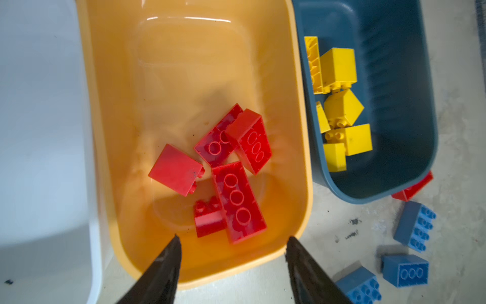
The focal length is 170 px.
Hauling the red lego at (x=176, y=170) over to the blue brick at (x=405, y=269), which side of the red lego at (x=176, y=170) is the trailing side, left or right?
Left
If the blue brick at (x=405, y=269) is handed over to where the red lego at (x=176, y=170) sits, which way does it travel in the image, left or right?
Left
